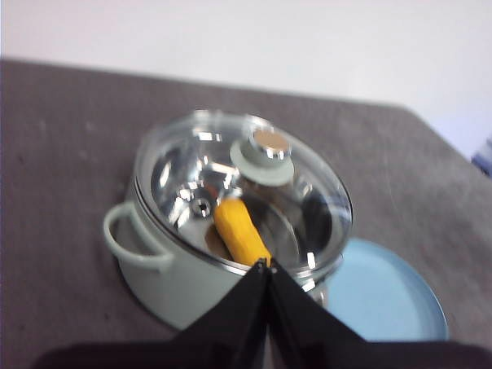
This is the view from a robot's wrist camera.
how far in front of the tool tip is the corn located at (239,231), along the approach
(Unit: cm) 25.7
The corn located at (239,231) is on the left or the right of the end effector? left
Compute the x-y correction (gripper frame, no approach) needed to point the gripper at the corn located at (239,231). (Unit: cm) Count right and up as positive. -3.1, -11.0
